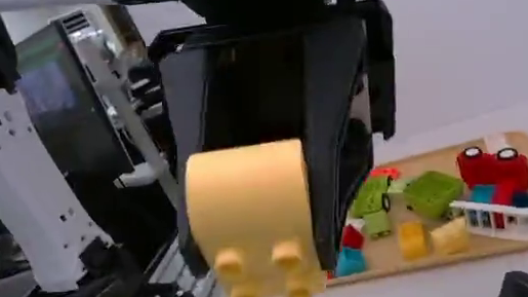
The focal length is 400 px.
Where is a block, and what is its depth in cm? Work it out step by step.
Position in the image: (255, 212)
Endpoints: (194, 237), (310, 216)
Apparent size = sqrt((310 - 194)^2 + (237 - 216)^2) = 118 px
True size ≈ 3.1 cm
Distance = focal length * true size / apparent size = 400 * 3.1 / 118 = 10.5 cm
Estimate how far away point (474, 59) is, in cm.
74.8
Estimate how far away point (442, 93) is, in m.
0.784
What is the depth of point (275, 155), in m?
0.107
